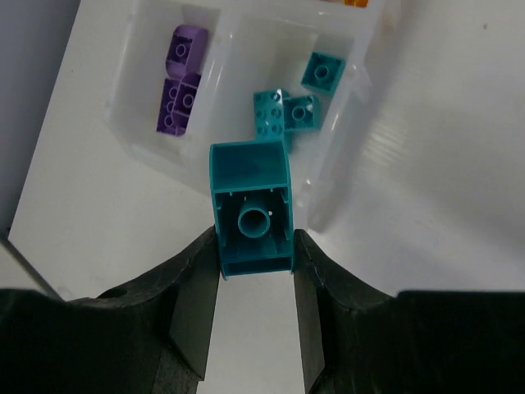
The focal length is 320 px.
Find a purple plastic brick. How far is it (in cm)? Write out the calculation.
Pixel: (189, 41)
Opposite edges: (179, 78), (192, 26)
Apparent size = √((192 - 179)² + (78 - 26)²) = 54 px
Actual size ≈ 5.6 cm
Depth = focal length · actual size / apparent size = 320 · 5.6 / 54 = 33.2 cm
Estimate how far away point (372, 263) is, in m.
0.304
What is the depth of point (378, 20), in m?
0.218
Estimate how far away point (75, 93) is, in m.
0.457
